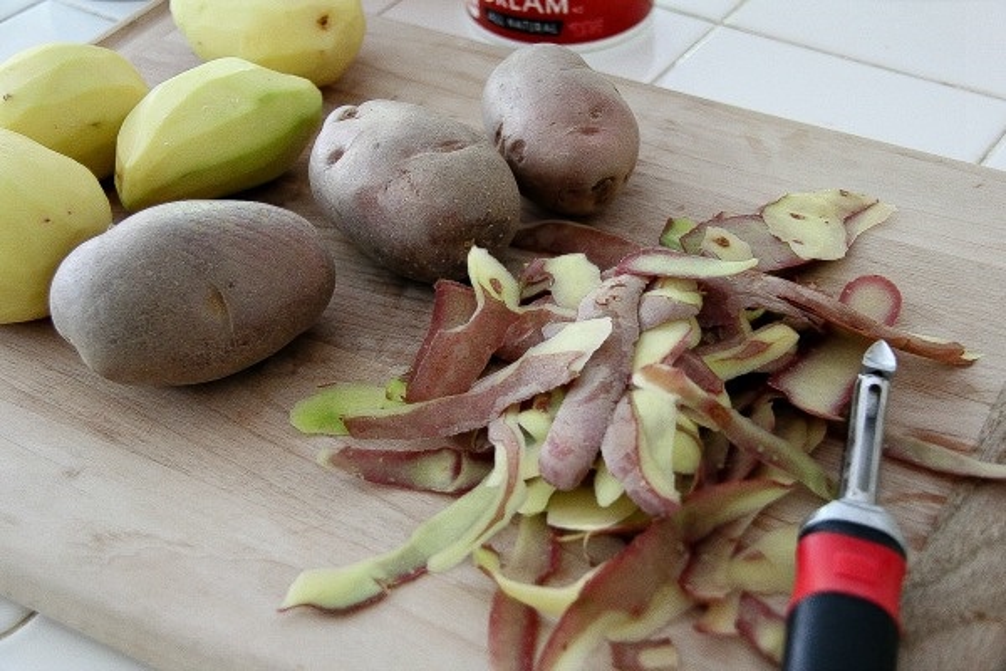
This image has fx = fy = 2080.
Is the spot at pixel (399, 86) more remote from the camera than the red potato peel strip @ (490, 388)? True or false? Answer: true
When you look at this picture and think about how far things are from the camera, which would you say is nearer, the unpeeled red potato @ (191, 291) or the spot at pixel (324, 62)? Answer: It's the unpeeled red potato @ (191, 291).
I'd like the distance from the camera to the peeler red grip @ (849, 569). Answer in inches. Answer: It's about 22.2 inches away.
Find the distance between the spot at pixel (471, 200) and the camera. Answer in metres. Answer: Depth: 0.704 metres.
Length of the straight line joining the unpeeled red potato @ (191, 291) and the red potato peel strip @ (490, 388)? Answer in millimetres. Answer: Close to 101 millimetres.
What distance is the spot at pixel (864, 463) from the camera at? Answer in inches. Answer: Roughly 24.4 inches from the viewpoint.
